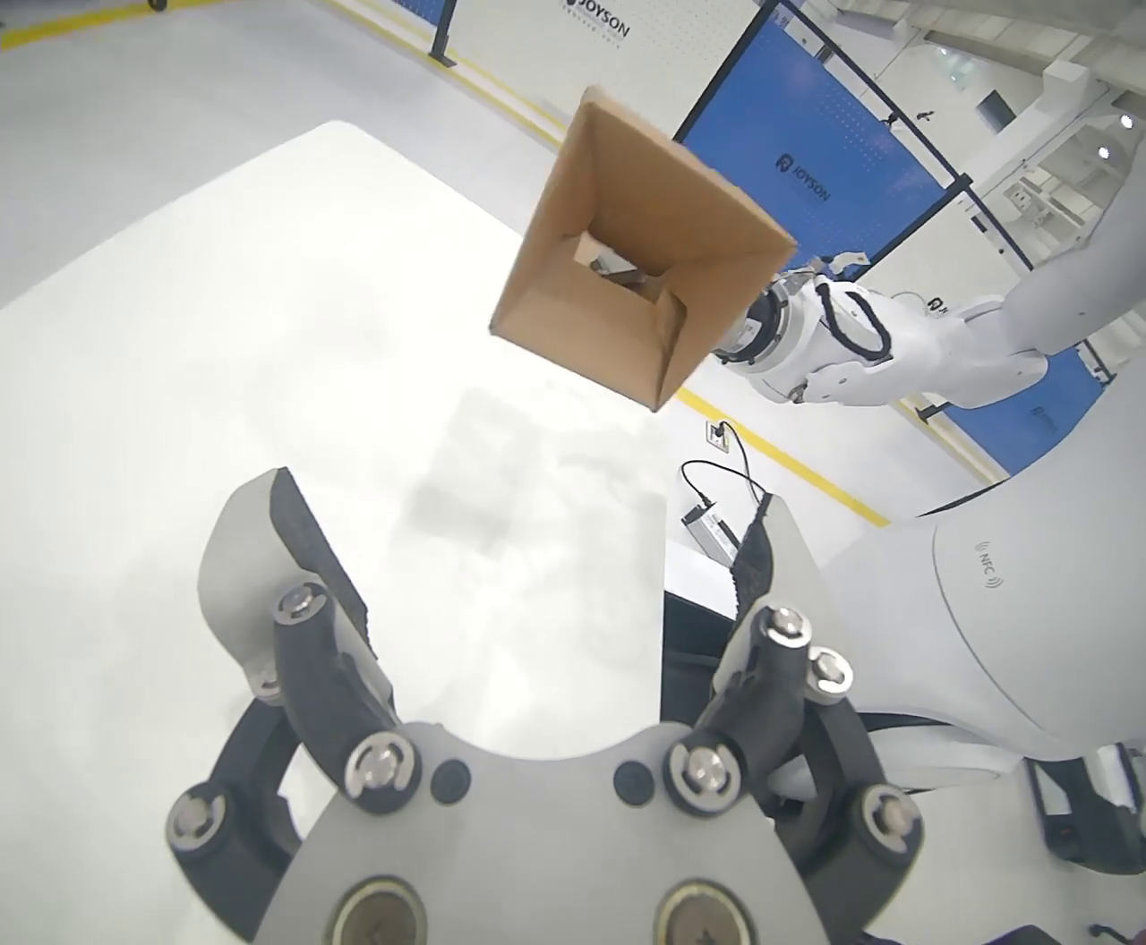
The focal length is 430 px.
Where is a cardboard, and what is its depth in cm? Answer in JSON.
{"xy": [627, 188], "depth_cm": 14.3}
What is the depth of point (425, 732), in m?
0.062
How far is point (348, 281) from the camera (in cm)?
43.6
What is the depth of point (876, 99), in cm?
211.0
